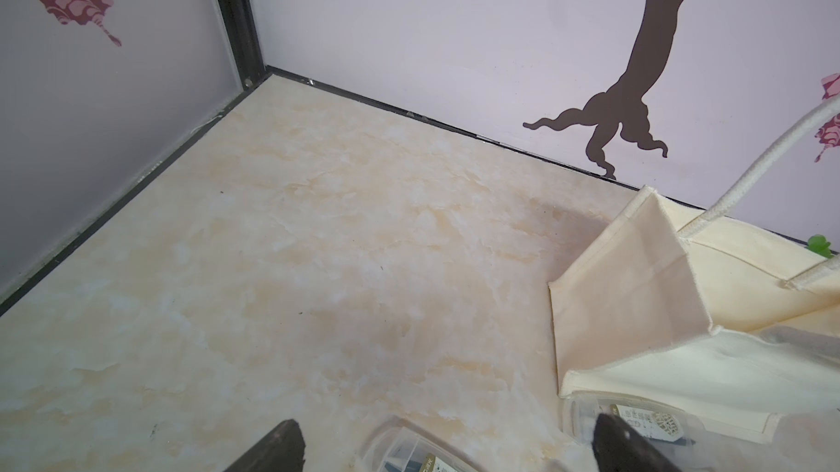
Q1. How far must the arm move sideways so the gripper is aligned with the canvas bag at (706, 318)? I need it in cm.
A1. Approximately 15.8 cm right.

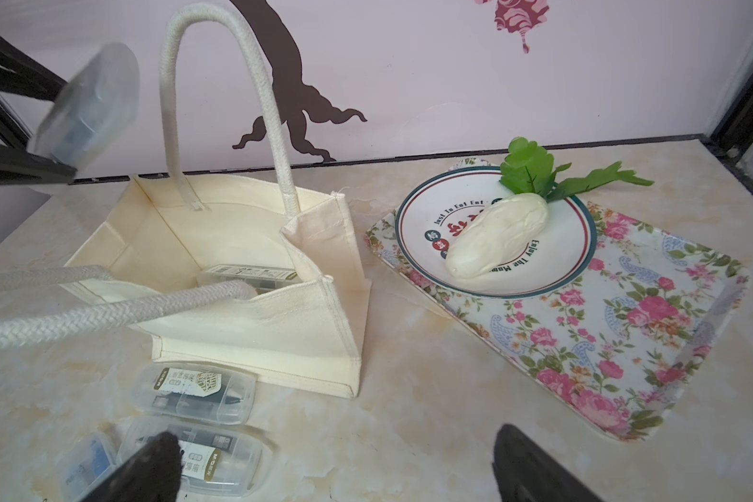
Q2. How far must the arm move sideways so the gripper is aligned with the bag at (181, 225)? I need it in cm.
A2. Approximately 16.9 cm left.

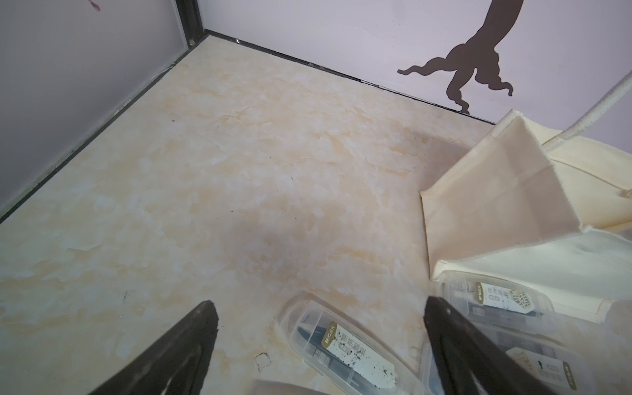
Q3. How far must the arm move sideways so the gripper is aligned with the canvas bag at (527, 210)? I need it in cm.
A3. Approximately 17.8 cm right.

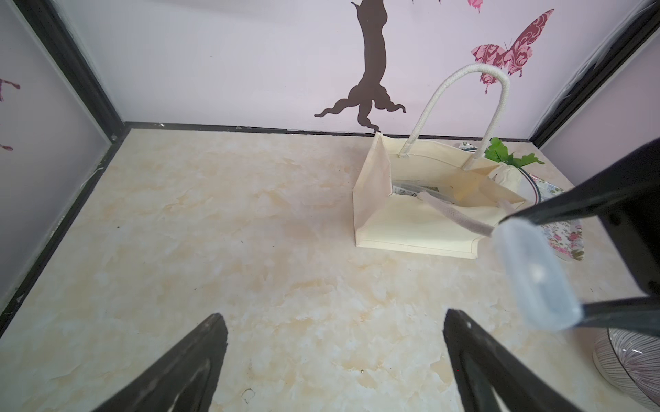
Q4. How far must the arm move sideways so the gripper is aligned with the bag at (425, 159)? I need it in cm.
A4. Approximately 15.0 cm right.

